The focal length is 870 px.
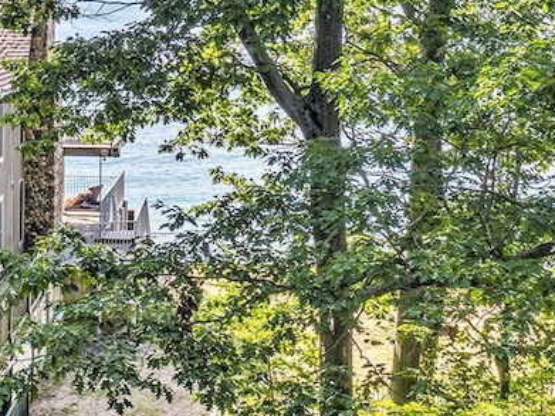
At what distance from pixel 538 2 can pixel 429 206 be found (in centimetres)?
223

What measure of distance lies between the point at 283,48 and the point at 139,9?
2876 millimetres

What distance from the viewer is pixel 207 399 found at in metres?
8.94

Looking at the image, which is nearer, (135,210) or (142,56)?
(142,56)

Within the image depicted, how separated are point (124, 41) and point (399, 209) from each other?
347 cm

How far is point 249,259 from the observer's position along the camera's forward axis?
9.55 m

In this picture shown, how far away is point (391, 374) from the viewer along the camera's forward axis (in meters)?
11.8

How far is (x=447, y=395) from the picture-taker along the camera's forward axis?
1144 cm

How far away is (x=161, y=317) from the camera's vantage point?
916 centimetres

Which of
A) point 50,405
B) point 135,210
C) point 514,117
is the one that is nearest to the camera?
point 514,117

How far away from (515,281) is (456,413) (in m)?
3.04

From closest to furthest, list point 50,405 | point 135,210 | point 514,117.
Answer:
point 514,117
point 50,405
point 135,210

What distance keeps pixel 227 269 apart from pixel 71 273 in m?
1.74

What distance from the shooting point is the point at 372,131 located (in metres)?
9.63

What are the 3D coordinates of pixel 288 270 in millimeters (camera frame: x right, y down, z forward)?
(69, 639, 9194)

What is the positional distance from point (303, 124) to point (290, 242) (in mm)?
1881

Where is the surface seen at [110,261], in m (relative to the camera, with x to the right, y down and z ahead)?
(-1.93, 0.62, 9.87)

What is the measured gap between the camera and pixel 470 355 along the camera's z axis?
11532 mm

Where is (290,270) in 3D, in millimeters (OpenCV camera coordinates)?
(83, 634, 9125)

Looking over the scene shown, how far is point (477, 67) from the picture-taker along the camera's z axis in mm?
8462

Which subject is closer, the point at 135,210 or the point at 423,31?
the point at 423,31

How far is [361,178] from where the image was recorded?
9.19m
